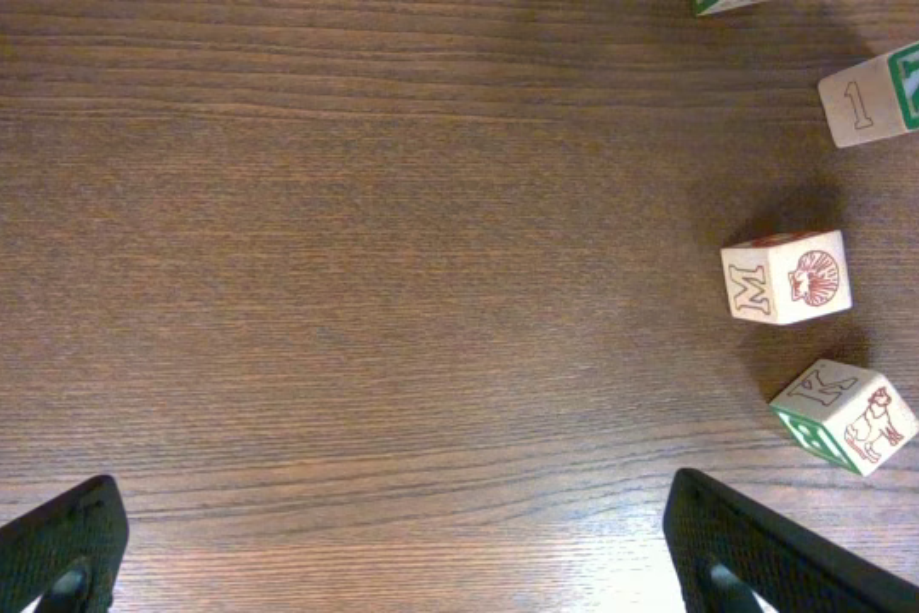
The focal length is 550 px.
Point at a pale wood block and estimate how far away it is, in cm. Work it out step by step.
Position in the image: (846, 416)
Edges: (806, 450), (887, 379)
Size in the image = sqrt((887 - 806)^2 + (450 - 379)^2) = 108 px
True size: about 4.2 cm
Depth = focal length * true size / size in the image = 550 * 4.2 / 108 = 21.4 cm
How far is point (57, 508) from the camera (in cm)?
7.7
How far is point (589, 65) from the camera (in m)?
0.22
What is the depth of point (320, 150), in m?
0.22
